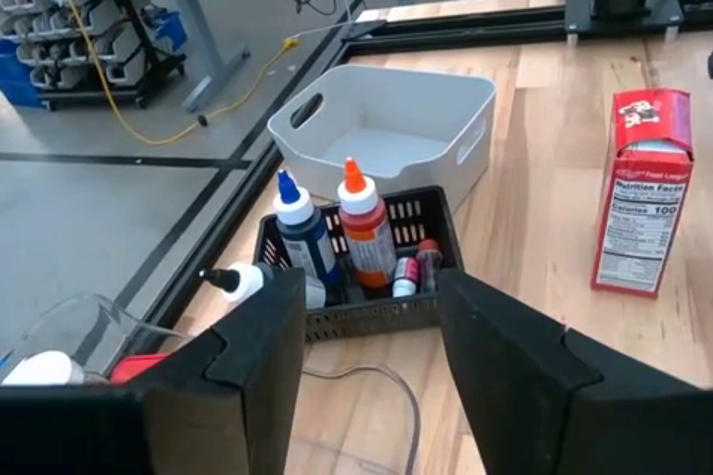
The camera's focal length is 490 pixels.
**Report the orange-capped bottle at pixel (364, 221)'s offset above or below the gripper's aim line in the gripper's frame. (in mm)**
72 down

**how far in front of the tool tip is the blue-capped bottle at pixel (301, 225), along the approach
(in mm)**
236

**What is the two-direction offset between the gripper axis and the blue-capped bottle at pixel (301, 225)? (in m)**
0.032 left, then 0.078 down

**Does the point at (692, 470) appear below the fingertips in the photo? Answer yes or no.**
yes

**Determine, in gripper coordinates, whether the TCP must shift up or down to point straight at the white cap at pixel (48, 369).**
down

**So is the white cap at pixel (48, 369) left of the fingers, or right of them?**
left

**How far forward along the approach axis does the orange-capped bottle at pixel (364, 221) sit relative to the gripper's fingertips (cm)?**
22.9

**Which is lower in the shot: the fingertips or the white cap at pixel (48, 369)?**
the white cap at pixel (48, 369)

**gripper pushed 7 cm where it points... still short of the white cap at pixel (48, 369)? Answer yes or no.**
yes

